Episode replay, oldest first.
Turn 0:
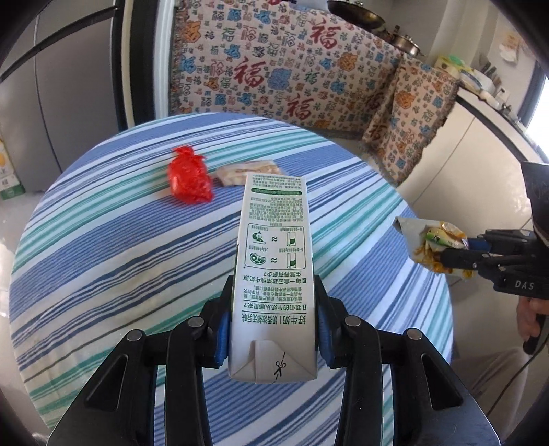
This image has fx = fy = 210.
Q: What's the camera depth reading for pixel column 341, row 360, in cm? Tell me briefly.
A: Roughly 6.6 centimeters from the viewpoint.
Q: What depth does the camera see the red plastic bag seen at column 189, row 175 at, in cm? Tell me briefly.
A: 22.5 centimeters, roughly.
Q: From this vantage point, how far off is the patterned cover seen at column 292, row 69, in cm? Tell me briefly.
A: Approximately 63.3 centimeters.
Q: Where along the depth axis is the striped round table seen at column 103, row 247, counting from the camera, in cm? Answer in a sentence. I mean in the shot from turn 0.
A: The camera is 16.5 centimeters from the striped round table seen at column 103, row 247.
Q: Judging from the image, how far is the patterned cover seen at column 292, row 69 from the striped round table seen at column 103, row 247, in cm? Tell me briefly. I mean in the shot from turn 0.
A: Just about 81.6 centimeters.
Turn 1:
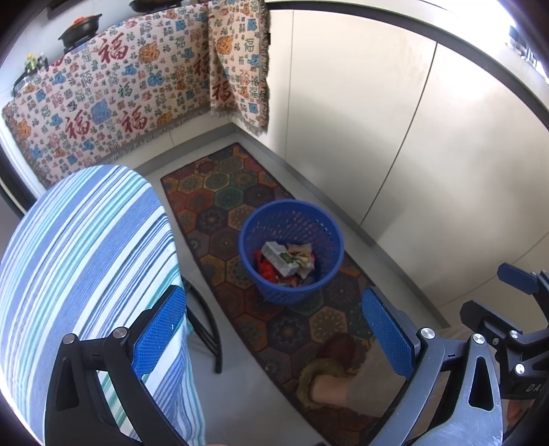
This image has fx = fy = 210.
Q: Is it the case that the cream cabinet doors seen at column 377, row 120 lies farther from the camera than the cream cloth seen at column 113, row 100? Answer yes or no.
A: no
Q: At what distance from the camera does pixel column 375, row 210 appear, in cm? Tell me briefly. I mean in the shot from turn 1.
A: Approximately 53.3 centimeters.
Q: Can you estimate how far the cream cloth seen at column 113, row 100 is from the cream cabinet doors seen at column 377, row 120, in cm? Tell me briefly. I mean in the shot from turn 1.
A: Roughly 92.0 centimeters.
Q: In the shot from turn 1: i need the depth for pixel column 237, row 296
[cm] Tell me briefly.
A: Depth: 66.9 centimeters.
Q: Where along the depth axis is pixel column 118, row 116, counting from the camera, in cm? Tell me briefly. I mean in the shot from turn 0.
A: Close to 57.0 centimeters.
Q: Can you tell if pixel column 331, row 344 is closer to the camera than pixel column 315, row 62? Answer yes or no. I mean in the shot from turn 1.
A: no
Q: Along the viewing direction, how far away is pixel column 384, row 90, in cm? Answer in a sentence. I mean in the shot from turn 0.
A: The depth is 73.2 centimeters.
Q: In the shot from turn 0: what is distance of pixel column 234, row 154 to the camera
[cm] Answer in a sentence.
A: It's about 30.0 centimeters away.
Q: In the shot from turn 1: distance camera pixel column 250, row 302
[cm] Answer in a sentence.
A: It's about 65.5 centimeters away.
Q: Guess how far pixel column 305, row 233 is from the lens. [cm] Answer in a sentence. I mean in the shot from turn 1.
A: I'd say 63.2 centimeters.
